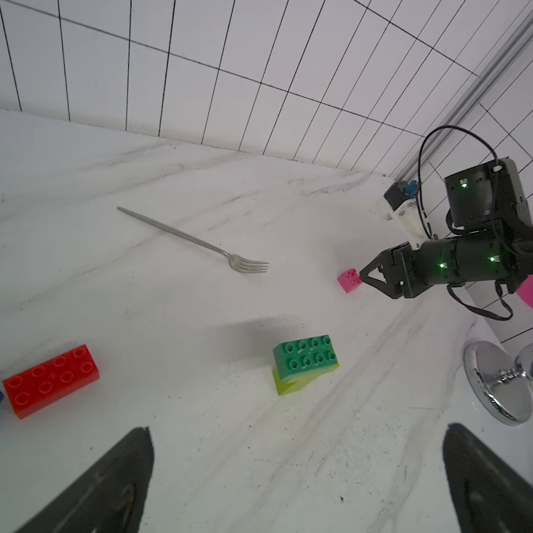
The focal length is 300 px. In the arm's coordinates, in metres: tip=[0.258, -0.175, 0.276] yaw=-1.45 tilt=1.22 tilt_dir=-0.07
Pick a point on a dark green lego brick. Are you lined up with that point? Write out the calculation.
Dark green lego brick: at (304, 356)
Where the gripper would land if lowered vertically: (163, 502)
Gap right in the picture ≈ 0.099 m
Gap up in the picture ≈ 0.113 m
Picture right, in the arm's axes = (cos(yaw), sin(yaw)) = (cos(-1.45), sin(-1.45)) = (0.121, -0.993)
Picture up, in the arm's axes = (-sin(yaw), cos(yaw)) = (0.993, 0.121)
Move = gap right × picture right + gap up × picture up = 0.099 × (0.121, -0.993) + 0.113 × (0.993, 0.121) = (0.124, -0.085) m
New position = tip + move = (0.258, -0.175) + (0.124, -0.085) = (0.382, -0.260) m
Distance to move = √(0.124² + (-0.085)²) = 0.150 m
Lined up (within 0.02 m)? 0.150 ≥ 0.02, so no
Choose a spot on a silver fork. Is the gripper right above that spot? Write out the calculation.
Silver fork: at (251, 267)
Where the gripper would land if lowered vertically: (163, 502)
Gap right in the picture ≈ 0.056 m
Gap up in the picture ≈ 0.272 m
Picture right, in the arm's axes = (cos(yaw), sin(yaw)) = (cos(-1.45), sin(-1.45)) = (0.121, -0.993)
Picture up, in the arm's axes = (-sin(yaw), cos(yaw)) = (0.993, 0.121)
Move = gap right × picture right + gap up × picture up = 0.056 × (0.121, -0.993) + 0.272 × (0.993, 0.121) = (0.277, -0.023) m
New position = tip + move = (0.258, -0.175) + (0.277, -0.023) = (0.535, -0.198) m
Distance to move = √(0.277² + (-0.023)²) = 0.278 m
Lined up (within 0.02 m)? 0.278 ≥ 0.02, so no
